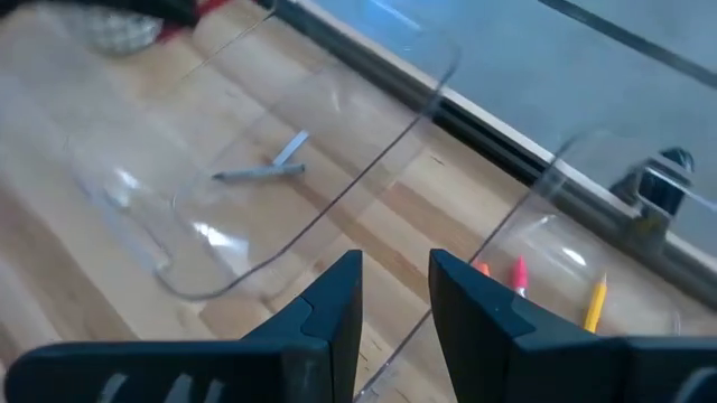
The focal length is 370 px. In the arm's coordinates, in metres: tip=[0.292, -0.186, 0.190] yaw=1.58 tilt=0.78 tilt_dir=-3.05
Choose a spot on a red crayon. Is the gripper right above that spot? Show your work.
Red crayon: at (519, 269)
Where the gripper would land: (398, 328)
Error right in the image: about 0.100 m
Error up in the image: about 0.045 m
Image right, in the arm's axes = (cos(yaw), sin(yaw)) = (cos(1.58), sin(1.58)) = (-0.009, 1.000)
Image up, in the arm's axes = (-sin(yaw), cos(yaw)) = (-1.000, -0.009)
Move = error right * image right + error up * image up = 0.100 * (-0.009, 1.000) + 0.045 * (-1.000, -0.009) = (-0.046, 0.100) m
Target = tip + move = (0.292, -0.186) + (-0.046, 0.100) = (0.246, -0.086) m
Length of the move = sqrt((-0.046)^2 + 0.100^2) = 0.110 m
Lined up (within 0.02 m)? 0.110 >= 0.02, so no
